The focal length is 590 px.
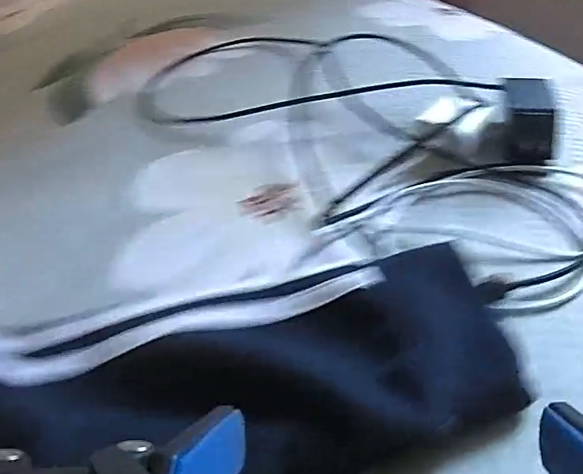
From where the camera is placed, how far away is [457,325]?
0.272 metres

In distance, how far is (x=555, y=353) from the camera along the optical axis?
0.277 metres

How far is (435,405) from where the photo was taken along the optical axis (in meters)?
0.238

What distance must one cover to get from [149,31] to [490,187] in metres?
0.502

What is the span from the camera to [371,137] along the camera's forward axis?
17.84 inches

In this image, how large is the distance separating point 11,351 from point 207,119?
0.266 meters

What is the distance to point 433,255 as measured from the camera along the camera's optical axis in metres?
0.310

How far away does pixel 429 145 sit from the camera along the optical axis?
0.424 m

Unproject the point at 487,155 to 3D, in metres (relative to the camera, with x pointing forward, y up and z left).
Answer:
(0.400, 0.060, -0.139)

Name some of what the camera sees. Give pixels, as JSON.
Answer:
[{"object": "tangled cables", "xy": [386, 129]}]

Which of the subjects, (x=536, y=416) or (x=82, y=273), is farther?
(x=82, y=273)

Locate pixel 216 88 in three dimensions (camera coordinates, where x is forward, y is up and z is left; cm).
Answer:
(54.7, 14.1, 7.4)

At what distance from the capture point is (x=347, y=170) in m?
0.422

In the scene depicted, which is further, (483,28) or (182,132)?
(483,28)

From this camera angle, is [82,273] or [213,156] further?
[213,156]

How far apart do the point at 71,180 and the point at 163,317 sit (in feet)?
0.646

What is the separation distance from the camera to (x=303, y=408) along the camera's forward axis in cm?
24.6

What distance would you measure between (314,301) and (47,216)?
240 mm
